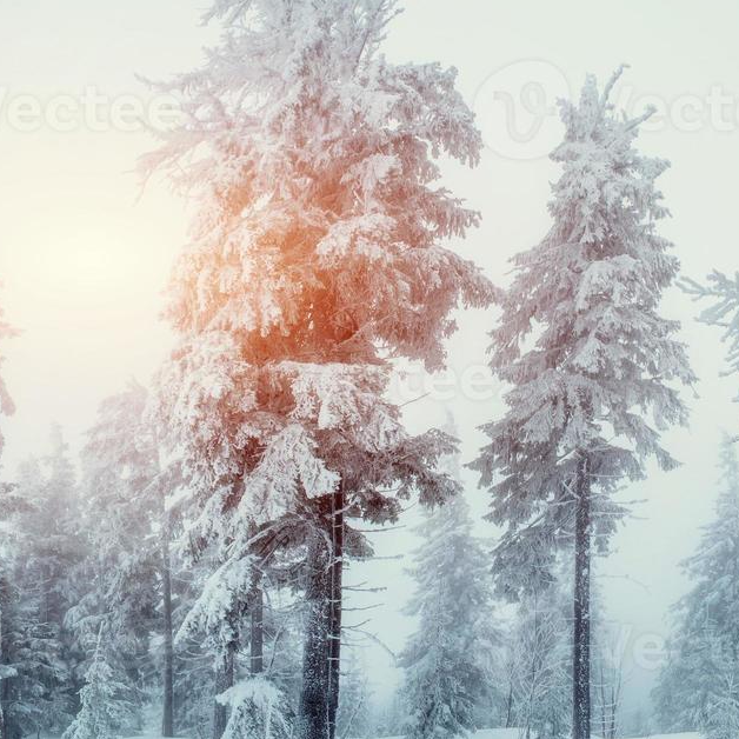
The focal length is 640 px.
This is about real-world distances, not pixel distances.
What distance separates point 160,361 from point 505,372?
339 inches

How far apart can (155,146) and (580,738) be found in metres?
14.9

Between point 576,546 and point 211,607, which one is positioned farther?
point 576,546

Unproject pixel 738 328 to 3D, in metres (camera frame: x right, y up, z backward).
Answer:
(3.10, 0.32, -5.76)

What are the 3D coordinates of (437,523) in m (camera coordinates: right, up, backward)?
(2.92, -6.80, -28.12)

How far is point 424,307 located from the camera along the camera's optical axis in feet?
38.8

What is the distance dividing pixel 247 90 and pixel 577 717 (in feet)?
47.0

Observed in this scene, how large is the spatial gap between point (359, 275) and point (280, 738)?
791 cm

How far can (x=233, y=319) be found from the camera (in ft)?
33.5

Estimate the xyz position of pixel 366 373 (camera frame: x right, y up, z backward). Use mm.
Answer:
(-71, -81, -10203)

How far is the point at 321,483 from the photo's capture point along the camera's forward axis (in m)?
9.44

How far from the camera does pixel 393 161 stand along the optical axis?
10.6 meters

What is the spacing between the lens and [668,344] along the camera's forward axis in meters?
14.7

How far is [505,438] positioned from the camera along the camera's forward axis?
622 inches

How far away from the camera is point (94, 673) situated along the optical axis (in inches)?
743

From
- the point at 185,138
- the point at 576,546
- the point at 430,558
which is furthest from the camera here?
the point at 430,558

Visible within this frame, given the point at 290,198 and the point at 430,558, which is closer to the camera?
the point at 290,198

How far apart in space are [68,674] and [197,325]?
18.0 metres

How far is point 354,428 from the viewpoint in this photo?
395 inches

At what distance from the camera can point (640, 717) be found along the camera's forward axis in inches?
2072

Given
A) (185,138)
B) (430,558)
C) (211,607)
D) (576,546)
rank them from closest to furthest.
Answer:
(211,607), (185,138), (576,546), (430,558)

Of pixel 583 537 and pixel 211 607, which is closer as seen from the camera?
pixel 211 607

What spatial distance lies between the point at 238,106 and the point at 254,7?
6.73 ft
